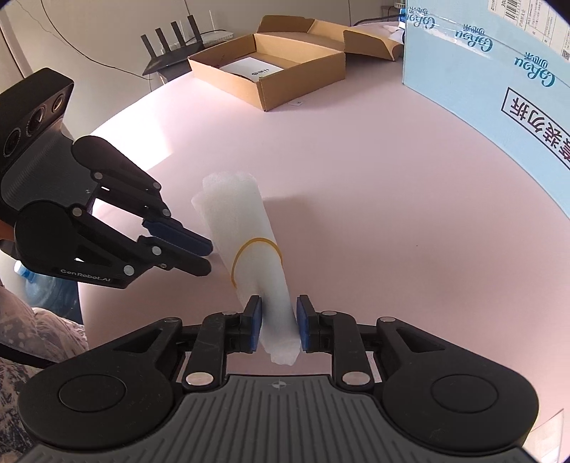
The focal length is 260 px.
<question>Which would the camera see as farther away: the router @ (171, 54) or the spot at pixel (420, 148)?</question>
<answer>The router @ (171, 54).</answer>
<question>Work out whether the spot at pixel (120, 304) or the spot at pixel (415, 48) is the more distant one.</question>
<answer>The spot at pixel (415, 48).</answer>
<question>How far off is the spot at pixel (156, 145) from whoever took this picture?</question>
<answer>Approx. 0.343 meters.</answer>
<question>Tell me how far into the scene the spot at pixel (267, 57) sits, measured from the camera.</question>
<answer>Approx. 0.463 meters.</answer>
<question>Where along the depth axis is the spot at pixel (296, 214), counting from the camera?</question>
<answer>Approx. 0.234 meters.</answer>
<question>Find the depth of the spot at pixel (279, 19).</question>
<answer>Approx. 0.458 meters.</answer>
<question>Length of the straight line joining the spot at pixel (279, 19) and the router @ (171, 54)?</question>
<answer>Approx. 0.839 meters.</answer>
